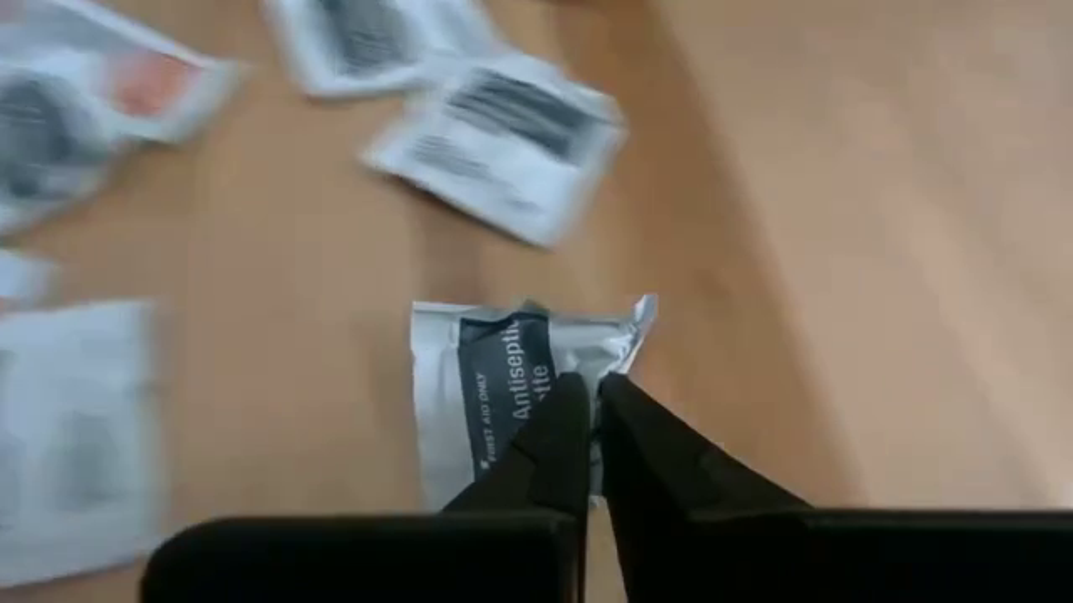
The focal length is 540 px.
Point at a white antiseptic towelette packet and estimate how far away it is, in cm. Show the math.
Position in the image: (79, 438)
Edge pixels: (75, 306), (82, 571)
Apparent size = sqrt((82 - 75)^2 + (571 - 306)^2) = 265 px
Physical size: about 4.7 cm
Distance from the camera = focal length * physical size / apparent size = 540 * 4.7 / 265 = 9.6 cm
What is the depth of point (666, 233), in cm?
12.9
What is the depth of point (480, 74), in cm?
13.9
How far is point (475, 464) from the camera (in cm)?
10.1
